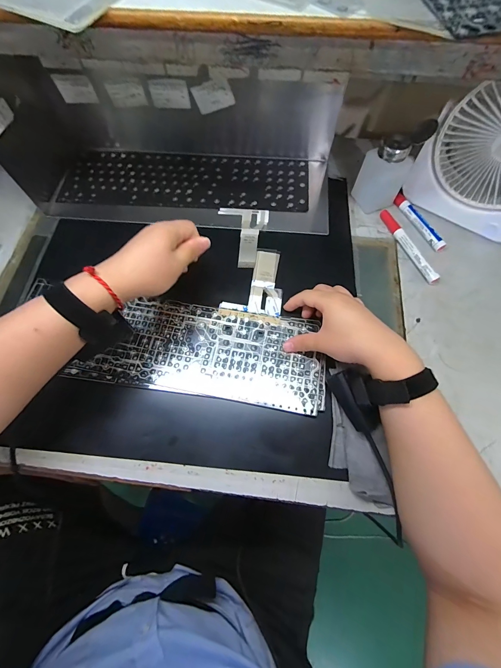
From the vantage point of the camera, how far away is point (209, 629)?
0.34m

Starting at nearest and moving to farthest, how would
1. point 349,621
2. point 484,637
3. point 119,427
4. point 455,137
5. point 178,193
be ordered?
point 484,637 < point 119,427 < point 455,137 < point 178,193 < point 349,621

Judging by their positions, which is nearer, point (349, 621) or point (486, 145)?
point (486, 145)

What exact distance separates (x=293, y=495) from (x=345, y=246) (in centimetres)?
35.8

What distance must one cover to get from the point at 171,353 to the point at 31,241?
318mm

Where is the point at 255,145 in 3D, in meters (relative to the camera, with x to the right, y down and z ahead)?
(0.010, -0.358, 0.546)

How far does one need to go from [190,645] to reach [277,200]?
0.60 metres

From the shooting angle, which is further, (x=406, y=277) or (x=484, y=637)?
(x=406, y=277)

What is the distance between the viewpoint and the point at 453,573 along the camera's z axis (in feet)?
0.80

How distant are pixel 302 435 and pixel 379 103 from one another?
0.61 metres

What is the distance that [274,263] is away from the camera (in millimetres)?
436

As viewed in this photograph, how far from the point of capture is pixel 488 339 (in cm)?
39.5

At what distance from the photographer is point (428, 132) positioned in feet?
1.24

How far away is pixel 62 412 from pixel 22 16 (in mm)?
384

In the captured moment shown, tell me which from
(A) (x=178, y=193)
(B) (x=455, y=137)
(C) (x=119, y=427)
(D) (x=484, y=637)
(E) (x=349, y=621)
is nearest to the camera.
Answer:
(D) (x=484, y=637)

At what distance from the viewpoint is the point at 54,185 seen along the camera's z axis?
521 millimetres

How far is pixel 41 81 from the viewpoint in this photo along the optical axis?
1.462ft

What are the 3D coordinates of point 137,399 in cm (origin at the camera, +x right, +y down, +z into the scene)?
(-14.2, 8.2, 36.0)

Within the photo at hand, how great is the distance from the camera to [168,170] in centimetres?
51.8

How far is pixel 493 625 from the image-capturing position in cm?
22.2

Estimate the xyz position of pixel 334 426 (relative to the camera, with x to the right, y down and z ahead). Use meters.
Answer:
(0.100, 0.110, 0.341)

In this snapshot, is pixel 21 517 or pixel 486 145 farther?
pixel 21 517

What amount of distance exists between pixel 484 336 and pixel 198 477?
1.383 ft
